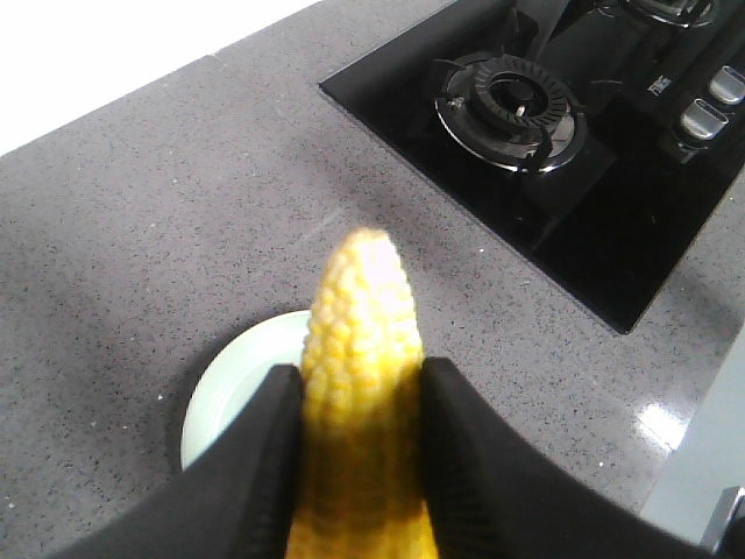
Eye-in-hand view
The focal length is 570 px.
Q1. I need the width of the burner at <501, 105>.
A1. 16.9 cm wide.

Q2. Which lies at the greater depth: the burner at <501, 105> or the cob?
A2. The burner is further away.

